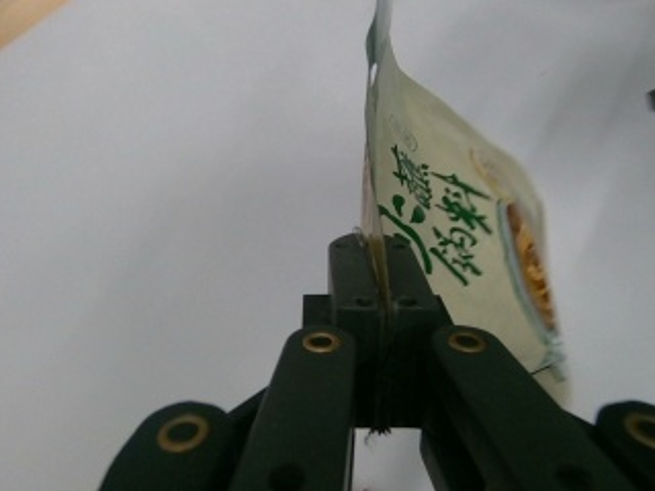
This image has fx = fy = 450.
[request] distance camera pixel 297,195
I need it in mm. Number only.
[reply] 246
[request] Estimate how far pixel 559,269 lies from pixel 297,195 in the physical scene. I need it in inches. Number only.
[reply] 5.5
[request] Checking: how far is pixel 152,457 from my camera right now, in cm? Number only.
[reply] 5.5
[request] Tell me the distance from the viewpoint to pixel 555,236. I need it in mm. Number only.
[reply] 230
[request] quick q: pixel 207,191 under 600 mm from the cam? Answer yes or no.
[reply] yes
